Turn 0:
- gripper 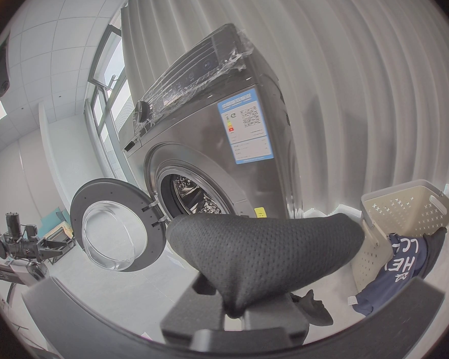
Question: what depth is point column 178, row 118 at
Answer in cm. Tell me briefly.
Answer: About 25.8 cm from the camera.

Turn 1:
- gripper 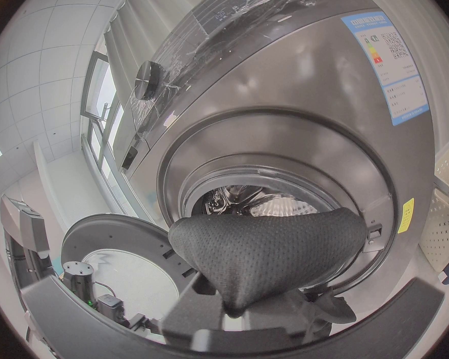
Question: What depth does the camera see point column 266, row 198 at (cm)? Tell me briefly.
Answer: Close to 50.7 cm.

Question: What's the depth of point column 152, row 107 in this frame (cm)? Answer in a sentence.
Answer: It's about 16.8 cm away.

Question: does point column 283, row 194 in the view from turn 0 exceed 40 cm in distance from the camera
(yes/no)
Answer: No

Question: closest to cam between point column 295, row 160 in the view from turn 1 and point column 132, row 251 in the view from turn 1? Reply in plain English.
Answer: Going with point column 295, row 160 in the view from turn 1.

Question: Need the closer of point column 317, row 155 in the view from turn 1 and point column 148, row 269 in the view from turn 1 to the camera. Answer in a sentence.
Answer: Point column 317, row 155 in the view from turn 1 is nearer the lens.

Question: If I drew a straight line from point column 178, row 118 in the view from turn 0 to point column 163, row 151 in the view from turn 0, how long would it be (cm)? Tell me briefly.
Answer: Close to 12.9 cm.

